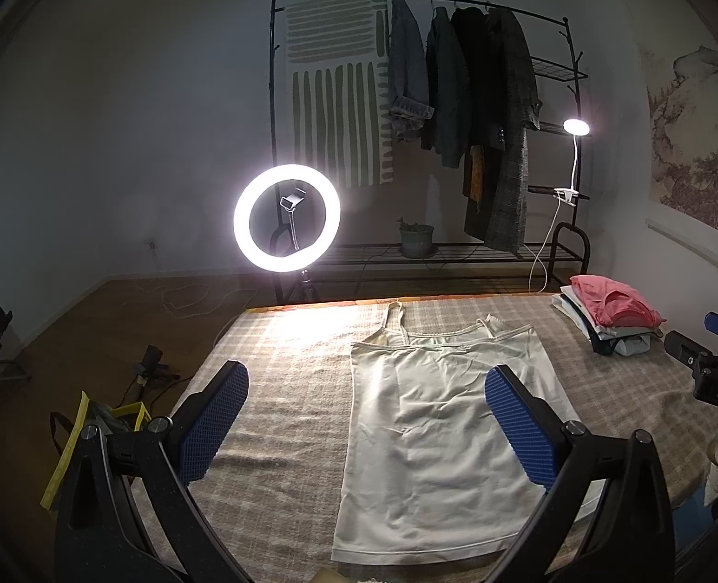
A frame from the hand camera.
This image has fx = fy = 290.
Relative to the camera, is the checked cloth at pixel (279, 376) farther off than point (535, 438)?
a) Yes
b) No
a
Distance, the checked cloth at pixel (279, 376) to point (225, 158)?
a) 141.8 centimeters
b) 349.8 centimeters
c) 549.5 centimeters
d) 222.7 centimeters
a
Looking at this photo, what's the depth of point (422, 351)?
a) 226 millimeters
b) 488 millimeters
b
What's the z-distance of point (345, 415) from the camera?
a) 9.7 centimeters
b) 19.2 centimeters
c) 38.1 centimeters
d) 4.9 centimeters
c
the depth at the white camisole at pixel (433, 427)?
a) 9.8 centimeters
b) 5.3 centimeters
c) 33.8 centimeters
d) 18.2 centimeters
c
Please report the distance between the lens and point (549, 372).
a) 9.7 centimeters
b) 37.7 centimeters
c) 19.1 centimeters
b
